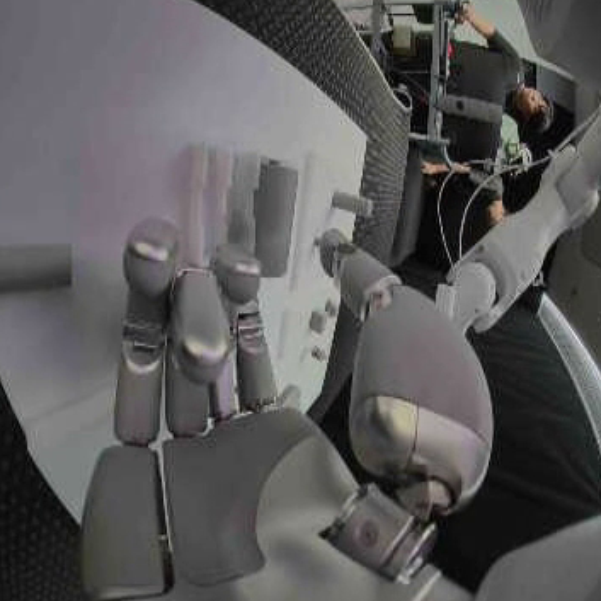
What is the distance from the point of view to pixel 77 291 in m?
0.073

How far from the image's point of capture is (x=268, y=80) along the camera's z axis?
5.02 inches

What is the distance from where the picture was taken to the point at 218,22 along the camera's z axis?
0.277 ft

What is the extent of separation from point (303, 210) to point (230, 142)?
9.6cm

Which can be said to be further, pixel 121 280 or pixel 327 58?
pixel 327 58

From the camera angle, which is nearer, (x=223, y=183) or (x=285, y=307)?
(x=223, y=183)

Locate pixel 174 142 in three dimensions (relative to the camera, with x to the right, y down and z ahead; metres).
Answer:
(-0.063, -0.064, 0.093)

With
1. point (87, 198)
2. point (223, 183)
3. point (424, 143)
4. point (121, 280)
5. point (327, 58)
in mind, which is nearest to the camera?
point (87, 198)

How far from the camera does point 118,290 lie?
0.091 metres

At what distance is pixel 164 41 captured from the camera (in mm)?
67

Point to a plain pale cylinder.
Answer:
(12, 271)

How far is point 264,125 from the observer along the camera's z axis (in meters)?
0.138

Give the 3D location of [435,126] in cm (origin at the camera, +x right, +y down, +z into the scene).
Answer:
(70.4, -68.4, 92.0)

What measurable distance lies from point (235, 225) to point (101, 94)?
0.333 feet

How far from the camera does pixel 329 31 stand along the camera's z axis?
16.5cm

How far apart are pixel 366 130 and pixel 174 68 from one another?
0.969 feet

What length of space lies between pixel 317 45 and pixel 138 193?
0.191m

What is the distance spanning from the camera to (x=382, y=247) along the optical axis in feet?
1.820
